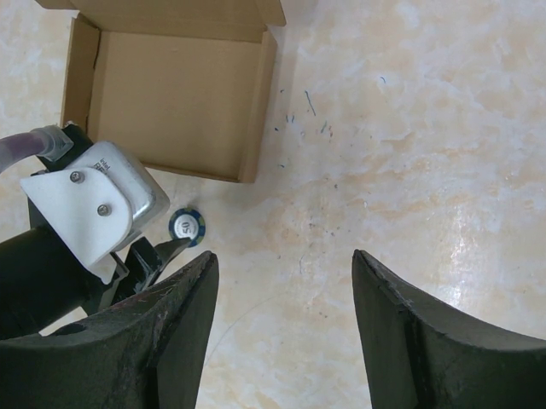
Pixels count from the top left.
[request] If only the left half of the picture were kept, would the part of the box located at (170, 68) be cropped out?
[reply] no
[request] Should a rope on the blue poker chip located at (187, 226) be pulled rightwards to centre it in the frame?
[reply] yes
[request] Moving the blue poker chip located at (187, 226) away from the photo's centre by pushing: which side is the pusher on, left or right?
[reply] right
